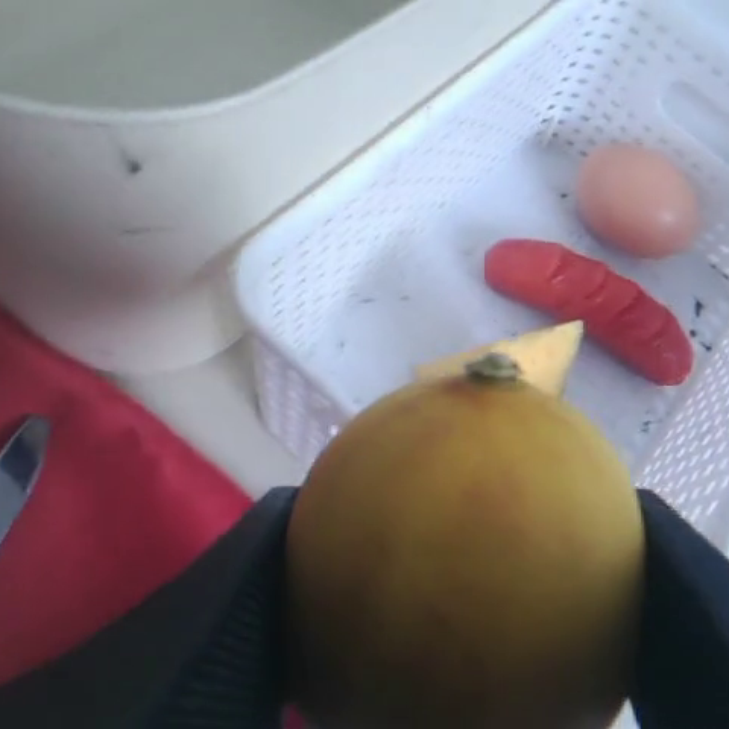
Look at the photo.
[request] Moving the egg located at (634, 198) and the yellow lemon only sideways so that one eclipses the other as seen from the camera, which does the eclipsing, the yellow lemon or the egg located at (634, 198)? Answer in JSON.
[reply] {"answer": "the yellow lemon"}
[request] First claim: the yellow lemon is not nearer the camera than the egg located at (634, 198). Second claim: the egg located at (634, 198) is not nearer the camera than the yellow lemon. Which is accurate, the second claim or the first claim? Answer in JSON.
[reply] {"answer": "the second claim"}
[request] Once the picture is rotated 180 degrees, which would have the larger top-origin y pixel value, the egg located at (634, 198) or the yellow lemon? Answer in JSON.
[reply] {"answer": "the egg"}
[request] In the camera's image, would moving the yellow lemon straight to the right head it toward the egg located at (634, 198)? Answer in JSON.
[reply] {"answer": "yes"}
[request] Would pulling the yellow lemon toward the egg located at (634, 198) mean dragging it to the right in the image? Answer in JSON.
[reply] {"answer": "yes"}
